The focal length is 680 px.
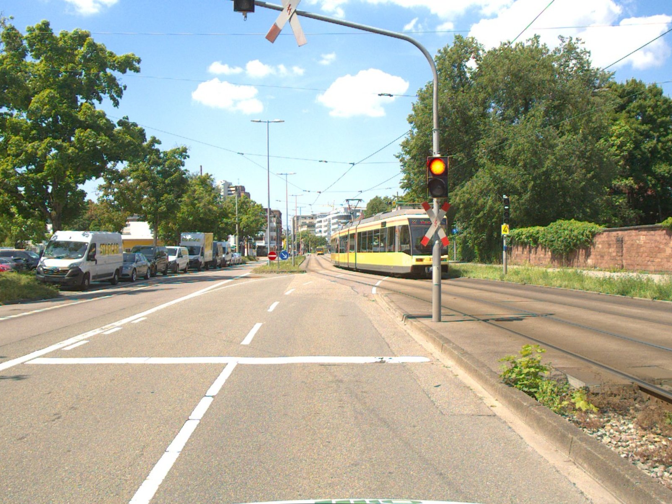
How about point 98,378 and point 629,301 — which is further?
point 629,301

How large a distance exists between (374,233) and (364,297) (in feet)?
60.3

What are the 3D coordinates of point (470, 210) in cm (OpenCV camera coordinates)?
(1092, -323, 5517)

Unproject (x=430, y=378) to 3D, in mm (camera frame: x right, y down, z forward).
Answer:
(1116, 1419, 7988)

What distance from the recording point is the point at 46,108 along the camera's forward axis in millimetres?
30872

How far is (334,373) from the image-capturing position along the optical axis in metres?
8.32

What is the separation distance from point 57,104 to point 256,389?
3036 centimetres

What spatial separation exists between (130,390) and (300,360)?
2687 millimetres

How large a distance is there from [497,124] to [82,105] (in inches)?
1191

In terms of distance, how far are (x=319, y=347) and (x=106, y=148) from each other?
23400 mm

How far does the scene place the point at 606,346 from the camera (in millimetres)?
9405

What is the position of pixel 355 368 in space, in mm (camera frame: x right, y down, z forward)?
(251, 1428, 8775)

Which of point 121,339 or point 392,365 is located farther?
point 121,339

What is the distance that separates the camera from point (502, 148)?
53555 mm

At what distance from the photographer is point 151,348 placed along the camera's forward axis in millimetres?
10480

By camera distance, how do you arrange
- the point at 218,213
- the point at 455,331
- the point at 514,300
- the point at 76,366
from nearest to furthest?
the point at 76,366
the point at 455,331
the point at 514,300
the point at 218,213

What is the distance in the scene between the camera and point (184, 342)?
36.3 feet

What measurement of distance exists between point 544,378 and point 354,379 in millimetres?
2186

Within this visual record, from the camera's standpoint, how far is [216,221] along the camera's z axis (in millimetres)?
73752

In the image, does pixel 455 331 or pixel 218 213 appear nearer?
pixel 455 331

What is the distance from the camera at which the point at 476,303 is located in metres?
17.2

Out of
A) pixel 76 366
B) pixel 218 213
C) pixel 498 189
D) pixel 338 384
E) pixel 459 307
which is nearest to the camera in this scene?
pixel 338 384

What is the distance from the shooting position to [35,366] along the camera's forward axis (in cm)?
890
